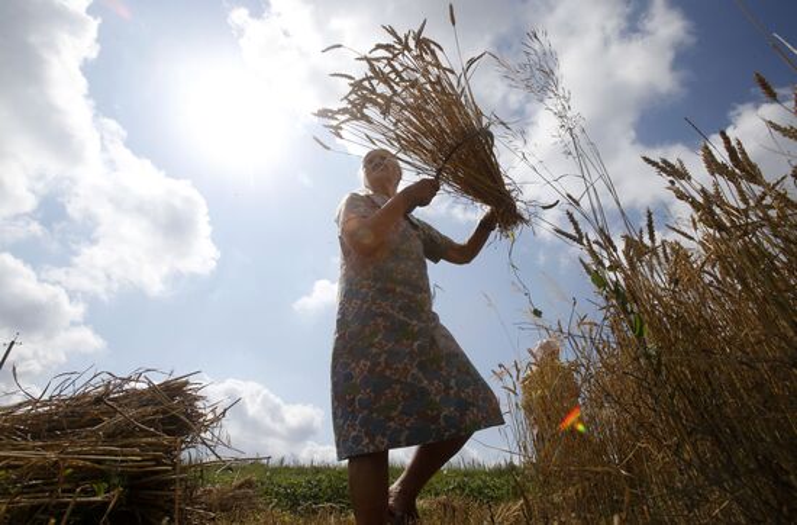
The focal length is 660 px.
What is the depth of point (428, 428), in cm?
221.9
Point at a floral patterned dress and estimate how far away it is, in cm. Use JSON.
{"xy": [399, 347], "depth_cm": 229.3}
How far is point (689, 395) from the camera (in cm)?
152.1
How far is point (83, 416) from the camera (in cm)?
268.2
